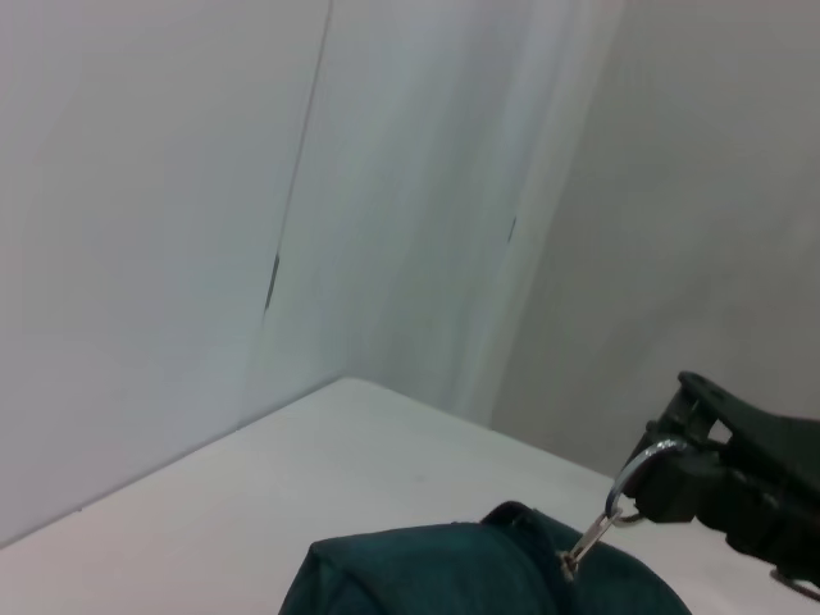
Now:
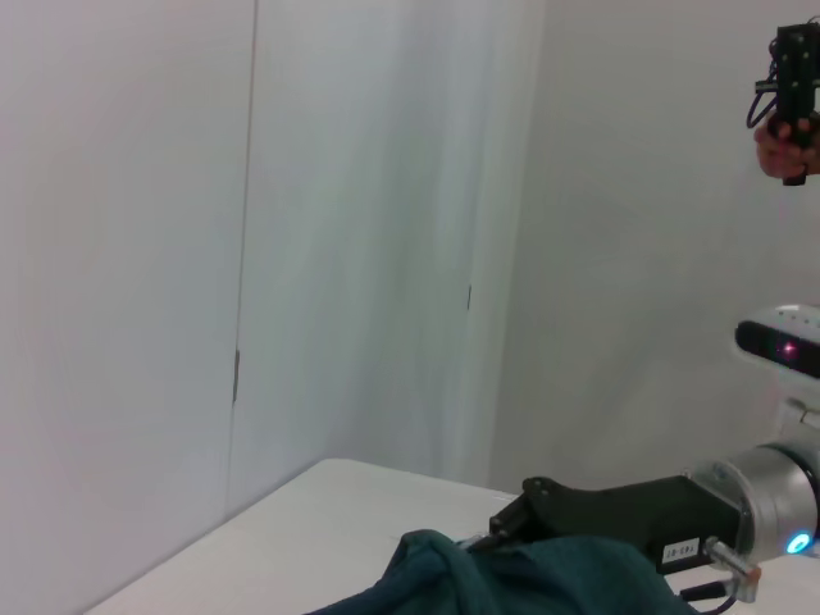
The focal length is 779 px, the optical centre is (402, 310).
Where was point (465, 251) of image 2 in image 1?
[519, 181]
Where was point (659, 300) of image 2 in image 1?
[706, 265]
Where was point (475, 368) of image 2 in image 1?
[503, 303]
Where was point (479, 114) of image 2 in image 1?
[564, 34]
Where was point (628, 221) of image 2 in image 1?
[693, 176]
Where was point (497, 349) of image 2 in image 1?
[528, 286]
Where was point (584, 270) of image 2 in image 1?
[635, 221]
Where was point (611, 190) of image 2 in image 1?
[682, 140]
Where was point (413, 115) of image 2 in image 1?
[499, 24]
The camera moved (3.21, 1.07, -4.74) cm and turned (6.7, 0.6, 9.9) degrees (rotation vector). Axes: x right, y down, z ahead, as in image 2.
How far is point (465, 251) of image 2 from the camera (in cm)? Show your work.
In image 1: (519, 181)
Lens distortion: small
Without the rotation = (519, 181) rotated by (-6.7, -0.6, -9.9) degrees = (493, 256)
Shift in x = 493 − 465 = 28 px
Pixels from centre = 493 − 402 = 91 px
Depth = (focal length × move right − pixels from centre × move ahead) / shift = (779 × 3.21 − 91 × (-4.74)) / 28 = (2500.59 − (-431.34)) / 28 = 2931.93 / 28 = 104.7 cm
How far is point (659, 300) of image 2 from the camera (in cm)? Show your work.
In image 1: (706, 265)
Lens distortion: small
Without the rotation = (706, 265) rotated by (-6.7, -0.6, -9.9) degrees = (691, 305)
Shift in x = 691 − 659 = 32 px
Pixels from centre = 691 − 402 = 289 px
Depth = (focal length × move right − pixels from centre × move ahead) / shift = (779 × 3.21 − 289 × (-4.74)) / 32 = (2500.59 − (-1369.86)) / 32 = 3870.45 / 32 = 121.0 cm
